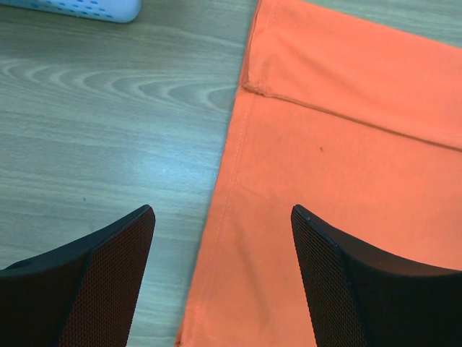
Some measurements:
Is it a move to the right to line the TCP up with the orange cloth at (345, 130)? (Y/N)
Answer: Y
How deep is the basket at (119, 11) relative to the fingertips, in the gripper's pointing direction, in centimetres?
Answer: 16.9 cm
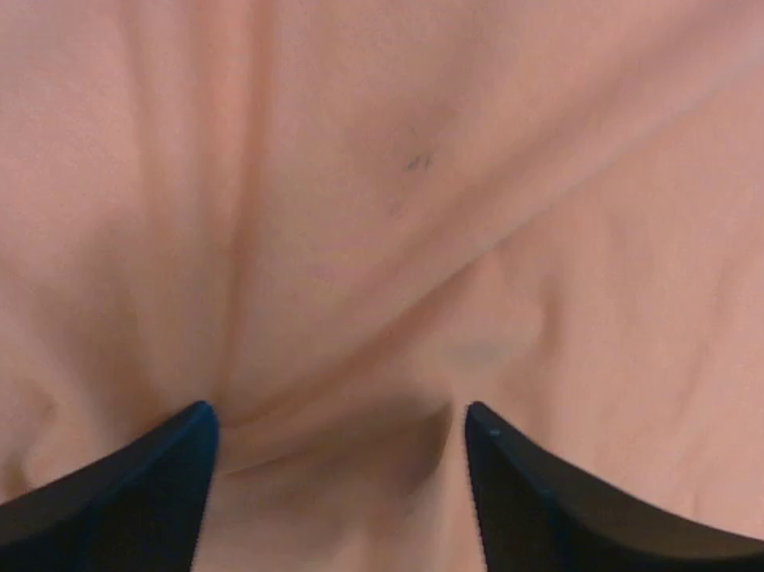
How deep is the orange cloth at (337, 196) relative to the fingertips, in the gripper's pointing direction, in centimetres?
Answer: 3.5 cm
